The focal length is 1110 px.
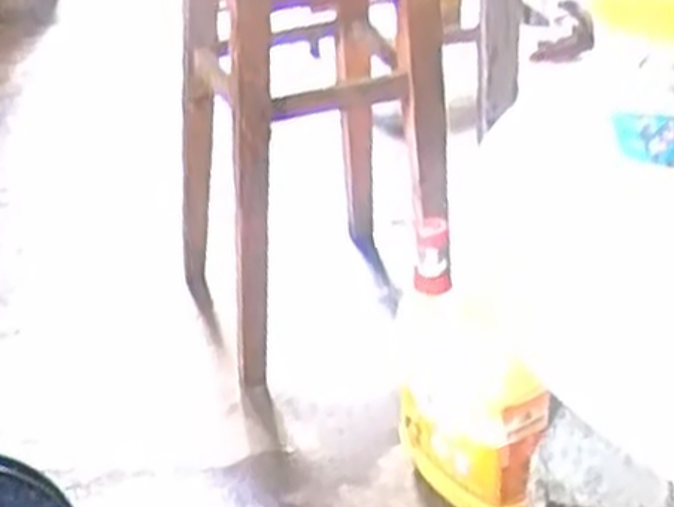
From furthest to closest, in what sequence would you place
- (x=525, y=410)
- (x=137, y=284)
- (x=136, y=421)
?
1. (x=137, y=284)
2. (x=136, y=421)
3. (x=525, y=410)

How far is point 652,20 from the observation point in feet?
2.184

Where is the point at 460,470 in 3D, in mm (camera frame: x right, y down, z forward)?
(109, 193, 1000)

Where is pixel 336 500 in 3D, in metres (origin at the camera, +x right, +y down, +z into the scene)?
(-0.001, 0.238, 1.069)

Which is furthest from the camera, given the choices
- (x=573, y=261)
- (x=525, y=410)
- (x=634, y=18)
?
(x=525, y=410)

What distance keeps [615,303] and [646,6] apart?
8.92 inches

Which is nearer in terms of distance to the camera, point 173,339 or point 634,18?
point 634,18

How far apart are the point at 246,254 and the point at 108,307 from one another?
15.17 inches

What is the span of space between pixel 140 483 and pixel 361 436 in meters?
0.239

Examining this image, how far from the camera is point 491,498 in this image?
993 mm

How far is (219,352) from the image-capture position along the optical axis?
49.50 inches

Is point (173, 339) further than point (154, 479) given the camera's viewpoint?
Yes

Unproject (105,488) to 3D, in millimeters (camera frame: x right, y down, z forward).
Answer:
(-230, 234, 1083)

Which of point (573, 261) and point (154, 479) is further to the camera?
point (154, 479)

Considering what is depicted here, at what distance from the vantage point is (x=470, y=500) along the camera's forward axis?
1.005 metres

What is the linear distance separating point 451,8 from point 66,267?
66.1cm

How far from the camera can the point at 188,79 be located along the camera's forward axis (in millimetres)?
1304

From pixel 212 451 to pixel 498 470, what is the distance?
30.5 cm

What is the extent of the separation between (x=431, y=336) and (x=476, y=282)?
82 mm

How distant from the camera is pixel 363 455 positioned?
1.133 m

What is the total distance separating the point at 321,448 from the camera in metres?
1.146

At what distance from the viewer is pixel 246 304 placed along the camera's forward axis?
120.5cm

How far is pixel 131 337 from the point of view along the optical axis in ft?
4.500
